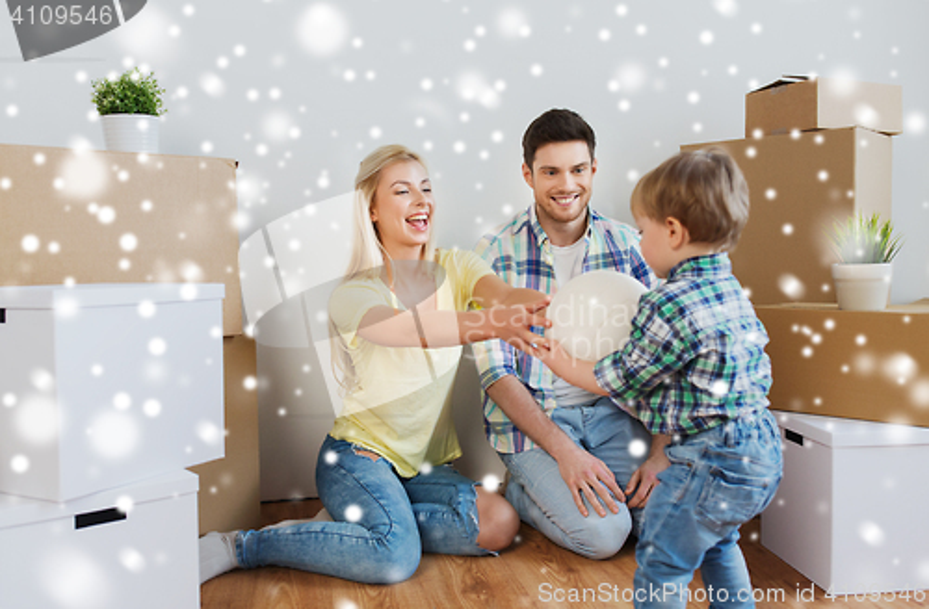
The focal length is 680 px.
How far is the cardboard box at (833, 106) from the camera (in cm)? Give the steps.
Endpoints: (744, 108), (901, 105)
Actual span ≈ 35.9 cm
Apparent span = √((901 - 744)² + (108 - 105)²) = 157 px
Distance from the camera = focal length · actual span / apparent span = 680 · 35.9 / 157 = 155.5 cm
